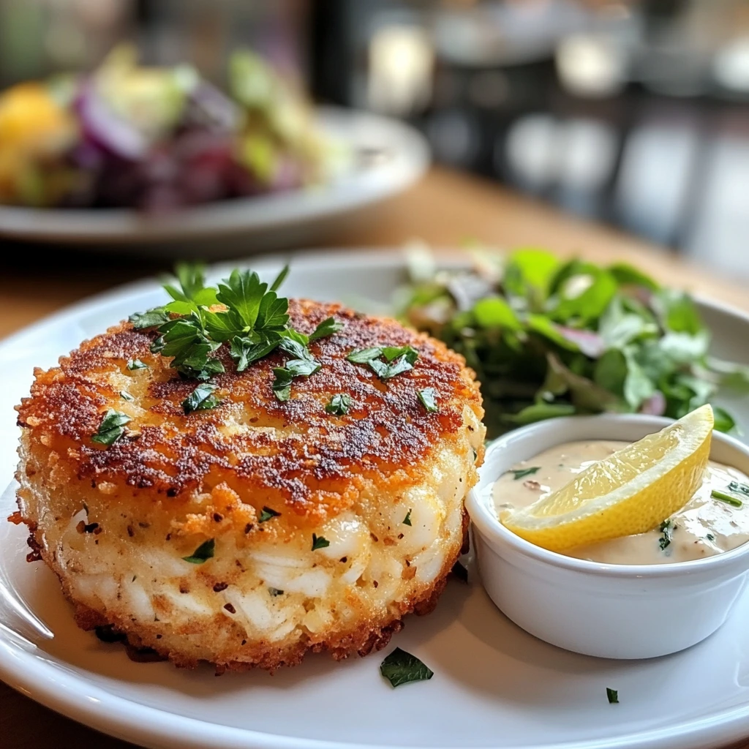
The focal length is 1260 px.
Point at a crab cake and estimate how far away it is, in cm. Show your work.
Pixel: (253, 491)
Endpoints: (21, 502), (474, 480)
Size in pixels = √((474 - 21)² + (502 - 480)²) = 454 px
True size ≈ 8.5 cm
Depth = focal length × true size / size in pixels = 1260 × 8.5 / 454 = 23.6 cm
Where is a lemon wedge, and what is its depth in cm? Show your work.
Pixel: (622, 489)
Endpoints: (527, 540), (709, 442)
Size in pixels = √((709 - 527)² + (540 - 442)²) = 207 px
True size ≈ 4.1 cm
Depth = focal length × true size / size in pixels = 1260 × 4.1 / 207 = 25.0 cm
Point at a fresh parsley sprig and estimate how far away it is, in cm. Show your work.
Pixel: (228, 325)
Endpoints: (132, 314), (338, 331)
Size in pixels = √((338 - 132)² + (331 - 314)²) = 207 px
True size ≈ 4.3 cm
Depth = focal length × true size / size in pixels = 1260 × 4.3 / 207 = 26.2 cm
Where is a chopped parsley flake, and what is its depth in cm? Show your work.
Pixel: (385, 360)
Endpoints: (346, 357), (415, 360)
Size in pixels = √((415 - 346)² + (360 - 357)²) = 69 px
True size ≈ 1.5 cm
Depth = focal length × true size / size in pixels = 1260 × 1.5 / 69 = 27.4 cm
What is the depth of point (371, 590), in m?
0.234
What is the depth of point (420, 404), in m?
0.253
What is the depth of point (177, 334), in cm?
25.9
